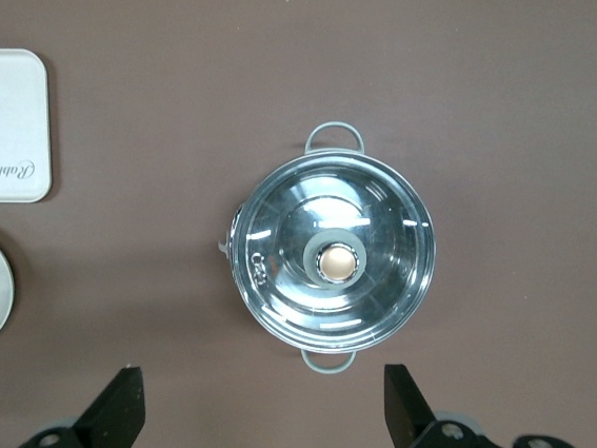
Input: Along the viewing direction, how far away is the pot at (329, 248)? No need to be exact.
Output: Approximately 43 cm
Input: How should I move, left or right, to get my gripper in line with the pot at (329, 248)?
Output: Right
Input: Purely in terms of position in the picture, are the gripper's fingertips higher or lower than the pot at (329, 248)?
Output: Lower
